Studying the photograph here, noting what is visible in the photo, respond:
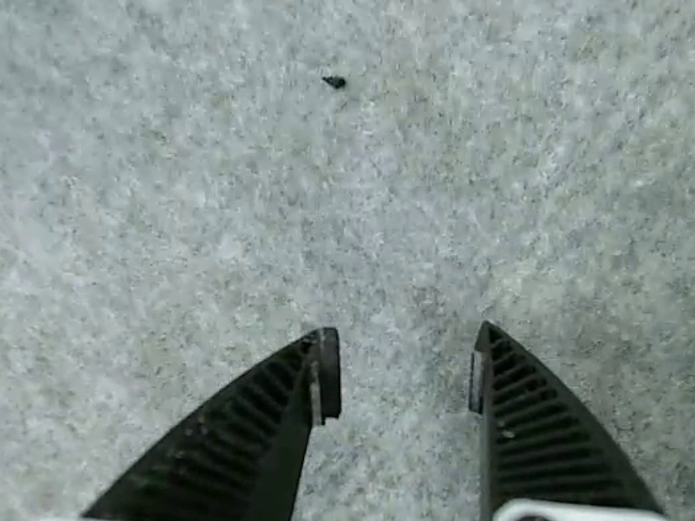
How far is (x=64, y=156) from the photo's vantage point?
17.8 centimetres

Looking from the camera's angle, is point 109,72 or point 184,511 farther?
point 109,72

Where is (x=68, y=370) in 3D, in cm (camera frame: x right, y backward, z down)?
(-8.2, -18.2, 3.2)

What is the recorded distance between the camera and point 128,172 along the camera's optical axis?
6.92 inches

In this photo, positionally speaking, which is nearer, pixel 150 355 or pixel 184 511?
pixel 184 511

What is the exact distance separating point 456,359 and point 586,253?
45mm

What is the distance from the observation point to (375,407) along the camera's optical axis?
17.1 cm

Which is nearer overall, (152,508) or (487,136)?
(152,508)

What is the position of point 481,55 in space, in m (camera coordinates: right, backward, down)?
(0.036, -0.162, -0.056)

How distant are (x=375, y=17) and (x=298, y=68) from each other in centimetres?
2.5

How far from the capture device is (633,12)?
15.7 cm

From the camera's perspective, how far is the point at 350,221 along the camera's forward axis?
0.169 m

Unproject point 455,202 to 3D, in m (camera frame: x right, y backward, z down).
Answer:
(0.030, -0.165, -0.016)

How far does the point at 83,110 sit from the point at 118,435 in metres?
0.095

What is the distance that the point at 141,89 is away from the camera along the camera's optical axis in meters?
0.174

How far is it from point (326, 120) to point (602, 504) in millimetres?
119

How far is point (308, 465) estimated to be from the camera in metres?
0.174

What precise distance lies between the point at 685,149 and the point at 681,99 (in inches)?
0.52

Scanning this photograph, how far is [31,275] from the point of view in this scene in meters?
0.181

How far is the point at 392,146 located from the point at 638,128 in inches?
2.56

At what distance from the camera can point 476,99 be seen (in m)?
0.163
